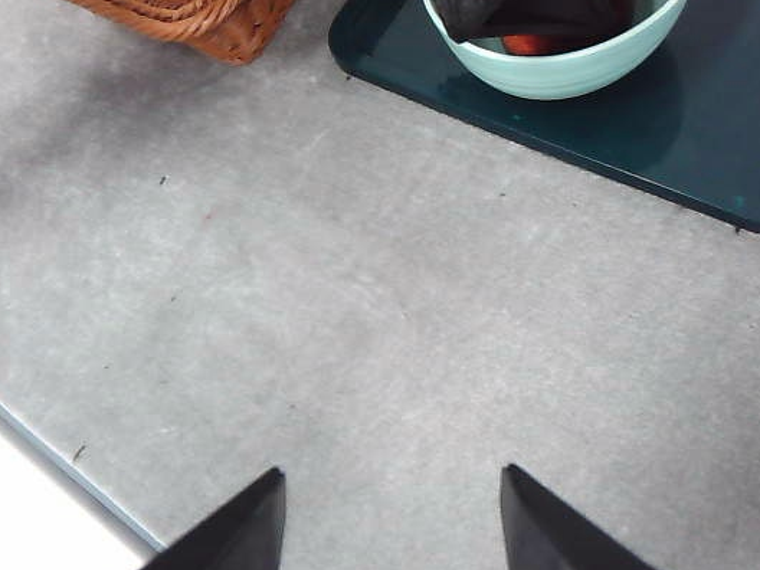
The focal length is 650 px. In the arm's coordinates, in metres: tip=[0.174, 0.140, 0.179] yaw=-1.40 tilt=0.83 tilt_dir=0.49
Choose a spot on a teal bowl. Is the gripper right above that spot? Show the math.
Teal bowl: at (575, 74)
Where the gripper would land: (515, 552)
Error right in the image ≈ 0.044 m
Error up in the image ≈ 0.184 m
Image right, in the arm's axes = (cos(yaw), sin(yaw)) = (cos(-1.40), sin(-1.40)) = (0.170, -0.985)
Image up, in the arm's axes = (-sin(yaw), cos(yaw)) = (0.985, 0.170)
Move = error right * image right + error up * image up = 0.044 * (0.170, -0.985) + 0.184 * (0.985, 0.170) = (0.189, -0.012) m
New position = tip + move = (0.174, 0.140) + (0.189, -0.012) = (0.363, 0.128) m
Distance to move = sqrt(0.189^2 + (-0.012)^2) = 0.189 m
Lined up (within 0.02 m)? 0.189 >= 0.02, so no
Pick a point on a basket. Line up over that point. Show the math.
Basket: at (229, 23)
Where the gripper would land: (515, 552)
Error right in the image ≈ -0.127 m
Error up in the image ≈ 0.269 m
Image right, in the arm's axes = (cos(yaw), sin(yaw)) = (cos(-1.40), sin(-1.40)) = (0.170, -0.985)
Image up, in the arm's axes = (-sin(yaw), cos(yaw)) = (0.985, 0.170)
Move = error right * image right + error up * image up = -0.127 * (0.170, -0.985) + 0.269 * (0.985, 0.170) = (0.243, 0.171) m
New position = tip + move = (0.174, 0.140) + (0.243, 0.171) = (0.417, 0.311) m
Distance to move = sqrt(0.243^2 + 0.171^2) = 0.297 m
Already lined up (within 0.02 m)? 0.297 >= 0.02, so no
